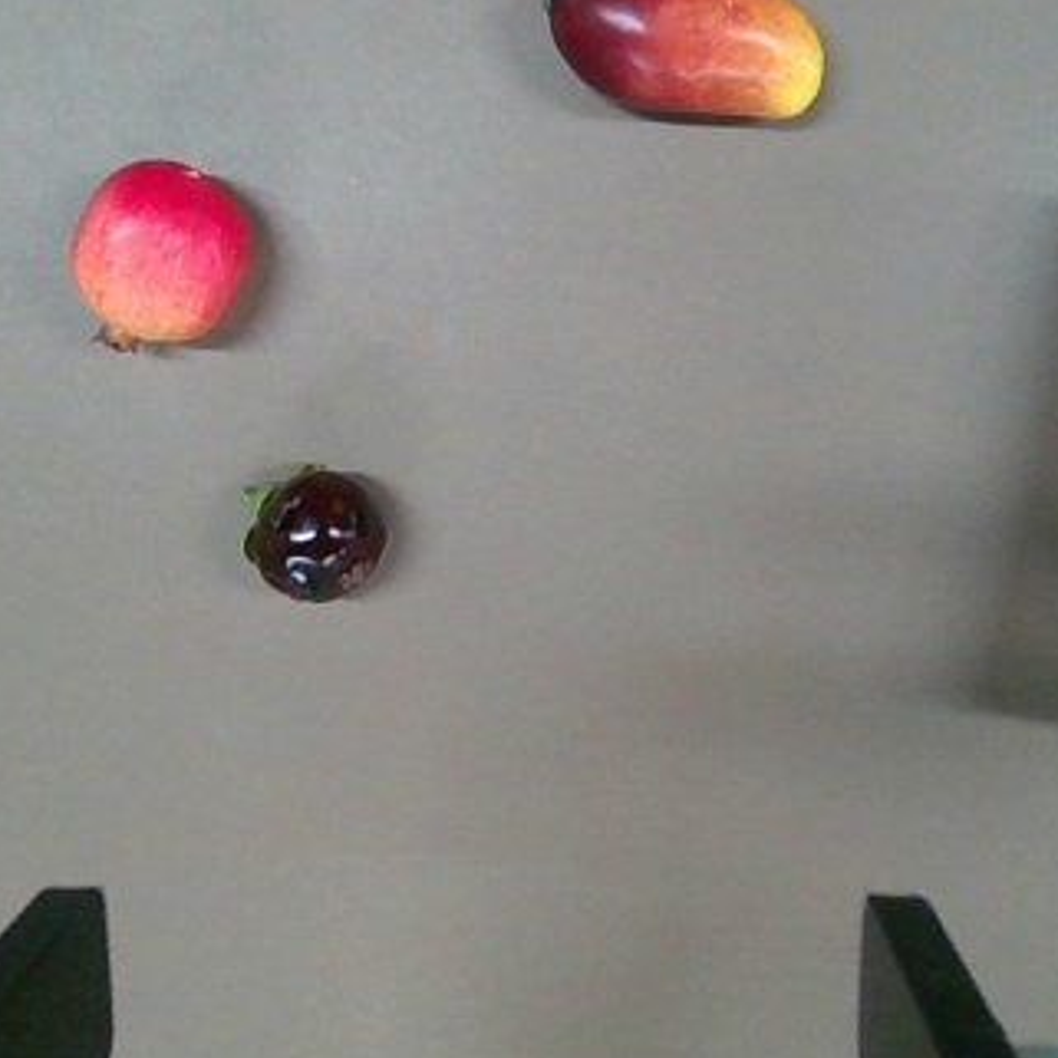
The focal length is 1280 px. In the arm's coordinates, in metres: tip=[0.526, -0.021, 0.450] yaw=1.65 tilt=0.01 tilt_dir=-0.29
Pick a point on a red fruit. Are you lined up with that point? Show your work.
Red fruit: at (163, 242)
Going straight down, the gripper lands at: (547, 517)
Error right in the image ~ -0.158 m
Error up in the image ~ 0.129 m
Image right, in the arm's axes = (cos(yaw), sin(yaw)) = (cos(1.65), sin(1.65)) = (-0.079, 0.997)
Image up, in the arm's axes = (-sin(yaw), cos(yaw)) = (-0.997, -0.079)
Move = error right * image right + error up * image up = -0.158 * (-0.079, 0.997) + 0.129 * (-0.997, -0.079) = (-0.116, -0.168) m
Goal = tip + move = (0.526, -0.021) + (-0.116, -0.168) = (0.410, -0.189) m
Distance to move = sqrt((-0.116)**2 + (-0.168)**2) = 0.204 m
Lined up (within 0.02 m)? 0.204 >= 0.02, so no
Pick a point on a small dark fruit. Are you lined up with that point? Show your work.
Small dark fruit: at (314, 545)
Going straight down, the gripper lands at: (547, 517)
Error right in the image ~ -0.104 m
Error up in the image ~ -0.005 m
Image right, in the arm's axes = (cos(yaw), sin(yaw)) = (cos(1.65), sin(1.65)) = (-0.079, 0.997)
Image up, in the arm's axes = (-sin(yaw), cos(yaw)) = (-0.997, -0.079)
Move = error right * image right + error up * image up = -0.104 * (-0.079, 0.997) + (-0.005) * (-0.997, -0.079) = (0.013, -0.103) m
Goal = tip + move = (0.526, -0.021) + (0.013, -0.103) = (0.539, -0.124) m
Distance to move = sqrt(0.013**2 + (-0.103)**2) = 0.104 m
Lined up (within 0.02 m)? 0.104 >= 0.02, so no
